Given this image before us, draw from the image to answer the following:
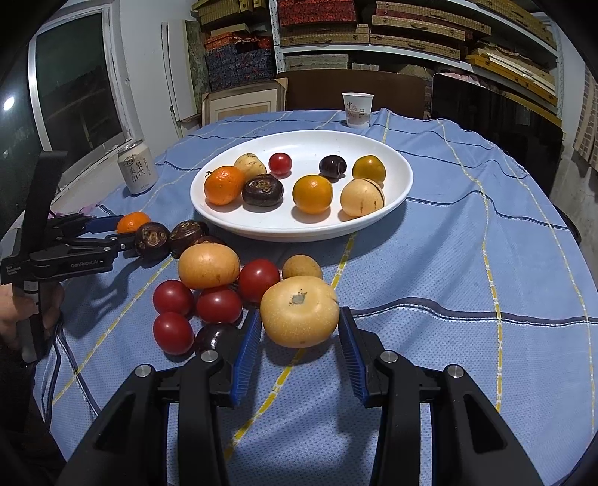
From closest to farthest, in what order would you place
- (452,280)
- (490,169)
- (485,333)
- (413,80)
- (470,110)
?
(485,333) → (452,280) → (490,169) → (470,110) → (413,80)

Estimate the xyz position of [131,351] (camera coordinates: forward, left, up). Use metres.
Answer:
(0.134, 0.134, -0.077)

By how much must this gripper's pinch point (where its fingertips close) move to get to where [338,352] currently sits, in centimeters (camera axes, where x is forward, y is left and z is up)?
(0.0, -2.1, -2.2)

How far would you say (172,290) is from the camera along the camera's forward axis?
0.147m

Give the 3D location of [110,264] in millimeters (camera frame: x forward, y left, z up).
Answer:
(147, 162, -8)

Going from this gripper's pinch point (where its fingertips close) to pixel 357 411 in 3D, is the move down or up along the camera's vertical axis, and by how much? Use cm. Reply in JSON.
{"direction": "down", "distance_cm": 5.0}

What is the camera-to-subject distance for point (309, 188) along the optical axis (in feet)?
0.642

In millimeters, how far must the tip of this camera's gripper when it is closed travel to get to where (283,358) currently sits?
29

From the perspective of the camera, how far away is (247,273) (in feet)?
0.498

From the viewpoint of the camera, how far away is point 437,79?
0.772 m

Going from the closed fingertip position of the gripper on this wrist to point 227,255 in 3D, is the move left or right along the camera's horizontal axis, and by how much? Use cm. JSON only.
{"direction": "left", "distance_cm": 4.9}

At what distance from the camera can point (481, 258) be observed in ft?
0.562

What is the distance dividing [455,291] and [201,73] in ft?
6.378

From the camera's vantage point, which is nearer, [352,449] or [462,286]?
[352,449]

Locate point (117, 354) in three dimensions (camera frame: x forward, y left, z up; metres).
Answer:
(0.131, 0.150, -0.081)

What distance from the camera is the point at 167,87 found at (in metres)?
1.026

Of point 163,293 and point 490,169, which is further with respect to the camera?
point 490,169

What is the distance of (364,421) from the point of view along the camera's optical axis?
0.099m

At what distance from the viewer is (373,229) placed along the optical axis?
0.212 meters

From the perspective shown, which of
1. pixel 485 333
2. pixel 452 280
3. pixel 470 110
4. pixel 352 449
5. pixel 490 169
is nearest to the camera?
pixel 352 449

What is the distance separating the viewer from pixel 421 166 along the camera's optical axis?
12.29 inches

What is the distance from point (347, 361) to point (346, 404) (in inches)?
1.46

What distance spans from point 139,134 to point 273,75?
949 mm

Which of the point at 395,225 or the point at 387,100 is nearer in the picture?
the point at 395,225

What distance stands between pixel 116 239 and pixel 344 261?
0.205 m

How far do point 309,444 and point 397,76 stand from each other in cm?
146.5

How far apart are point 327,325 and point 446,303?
10.2 cm
